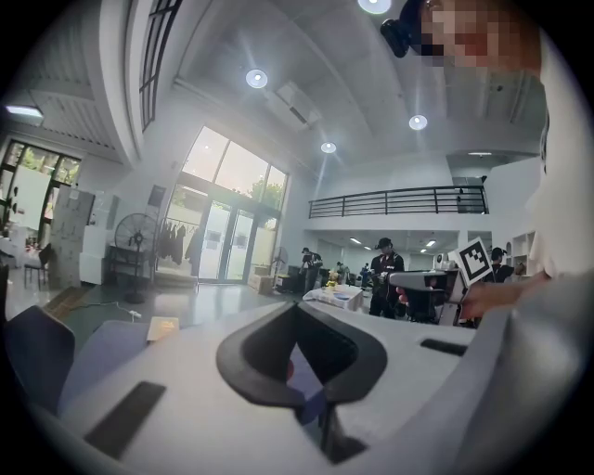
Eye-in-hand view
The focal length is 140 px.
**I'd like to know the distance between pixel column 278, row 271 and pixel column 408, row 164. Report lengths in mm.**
About 5835 mm.

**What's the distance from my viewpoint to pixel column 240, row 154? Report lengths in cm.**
About 402.0 cm.

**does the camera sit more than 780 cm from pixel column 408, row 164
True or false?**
False.

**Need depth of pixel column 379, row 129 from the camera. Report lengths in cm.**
About 345.6 cm.

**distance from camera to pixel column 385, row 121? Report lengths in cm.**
About 314.0 cm.

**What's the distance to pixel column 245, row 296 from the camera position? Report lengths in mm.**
About 3360 mm.

